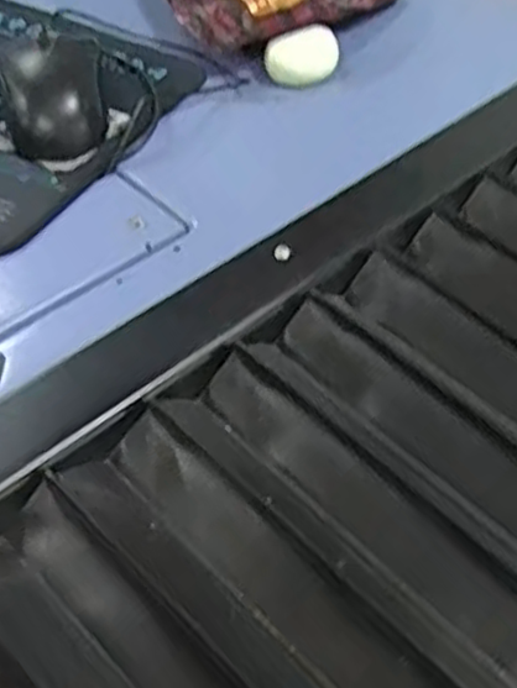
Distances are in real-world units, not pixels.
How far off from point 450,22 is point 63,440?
0.419 metres

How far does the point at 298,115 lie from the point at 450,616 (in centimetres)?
32.6

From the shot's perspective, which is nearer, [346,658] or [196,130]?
[346,658]

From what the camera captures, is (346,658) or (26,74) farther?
(26,74)

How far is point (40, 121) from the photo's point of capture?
0.456m

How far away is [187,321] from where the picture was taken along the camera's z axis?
382 mm

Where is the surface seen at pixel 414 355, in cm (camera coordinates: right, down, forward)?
(7.5, 0.5, 39.5)

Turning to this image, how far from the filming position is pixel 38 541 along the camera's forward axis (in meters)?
0.316

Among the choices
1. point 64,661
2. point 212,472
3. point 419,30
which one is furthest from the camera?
point 419,30

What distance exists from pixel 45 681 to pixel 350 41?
462mm

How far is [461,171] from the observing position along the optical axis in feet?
1.535

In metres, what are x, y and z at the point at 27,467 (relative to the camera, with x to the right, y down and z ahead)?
(-0.091, 0.049, 0.329)

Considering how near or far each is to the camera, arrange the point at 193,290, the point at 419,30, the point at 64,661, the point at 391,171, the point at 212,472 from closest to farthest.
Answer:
the point at 64,661 < the point at 212,472 < the point at 193,290 < the point at 391,171 < the point at 419,30

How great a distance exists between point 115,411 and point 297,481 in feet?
0.267

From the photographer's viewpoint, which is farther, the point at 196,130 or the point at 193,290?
the point at 196,130

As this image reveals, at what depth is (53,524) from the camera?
0.319 m

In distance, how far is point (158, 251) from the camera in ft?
1.361

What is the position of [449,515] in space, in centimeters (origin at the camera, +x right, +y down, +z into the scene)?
(7.8, 7.0, 33.6)

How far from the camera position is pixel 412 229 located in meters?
0.435

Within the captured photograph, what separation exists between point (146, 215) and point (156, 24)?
263 mm

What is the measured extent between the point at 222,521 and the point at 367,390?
0.316ft

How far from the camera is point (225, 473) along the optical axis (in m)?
0.335

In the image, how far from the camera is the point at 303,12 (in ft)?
1.886
